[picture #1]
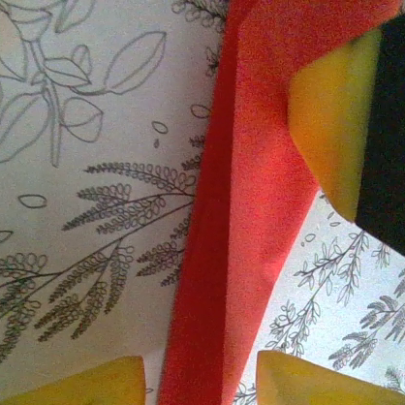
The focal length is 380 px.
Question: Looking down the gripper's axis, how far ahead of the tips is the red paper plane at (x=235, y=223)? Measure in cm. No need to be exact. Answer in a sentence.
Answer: The fingertips would draw even with the red paper plane at (x=235, y=223) after a forward move of 3 cm.

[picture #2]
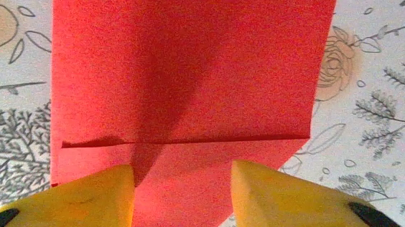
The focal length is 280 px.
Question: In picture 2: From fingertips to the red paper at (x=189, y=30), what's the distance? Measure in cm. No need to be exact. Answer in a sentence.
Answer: Measured at the fingertips, my distance to the red paper at (x=189, y=30) is 5 cm.

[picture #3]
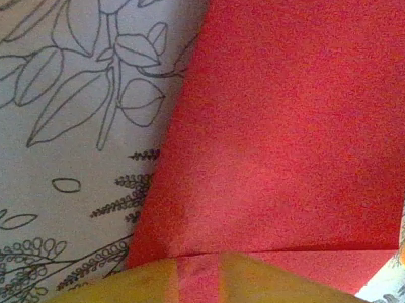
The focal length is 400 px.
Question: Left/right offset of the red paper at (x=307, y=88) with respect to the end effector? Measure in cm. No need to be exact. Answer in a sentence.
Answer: Relative to the jaws, the side-to-side position of the red paper at (x=307, y=88) is 3 cm right.

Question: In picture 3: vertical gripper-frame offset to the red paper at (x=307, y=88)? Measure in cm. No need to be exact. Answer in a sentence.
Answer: To bring the jaws onto the red paper at (x=307, y=88) vertically in the wrist view, the gripper should travel 4 cm up.

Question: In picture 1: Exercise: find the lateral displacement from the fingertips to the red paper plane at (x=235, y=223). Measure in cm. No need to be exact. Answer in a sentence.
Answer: The horizontal offset in the image from the tool tip to the red paper plane at (x=235, y=223) is 1 cm right.

